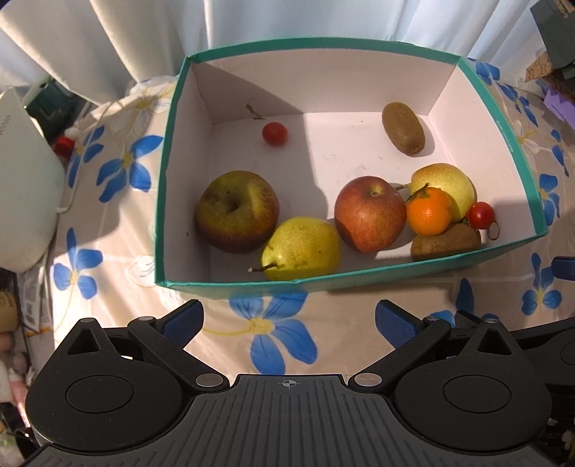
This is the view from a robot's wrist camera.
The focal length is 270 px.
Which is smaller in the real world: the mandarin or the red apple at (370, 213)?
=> The mandarin
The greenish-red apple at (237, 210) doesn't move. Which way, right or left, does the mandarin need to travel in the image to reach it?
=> Left
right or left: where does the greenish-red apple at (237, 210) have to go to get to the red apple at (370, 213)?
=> Right
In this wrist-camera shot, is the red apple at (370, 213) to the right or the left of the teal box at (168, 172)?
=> Right
